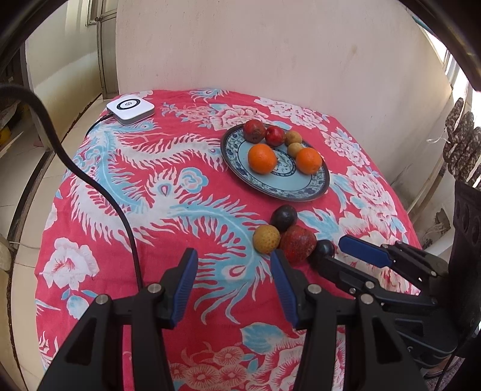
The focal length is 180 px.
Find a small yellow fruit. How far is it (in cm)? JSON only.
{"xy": [266, 238], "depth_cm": 14.4}
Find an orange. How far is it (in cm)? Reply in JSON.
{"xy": [261, 158], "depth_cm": 18.9}
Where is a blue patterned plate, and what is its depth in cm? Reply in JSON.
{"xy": [288, 183], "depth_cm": 21.0}
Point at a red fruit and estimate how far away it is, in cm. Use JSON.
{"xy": [254, 129], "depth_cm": 22.1}
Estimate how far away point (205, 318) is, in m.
0.117
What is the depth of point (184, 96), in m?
0.297
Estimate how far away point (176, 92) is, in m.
0.299
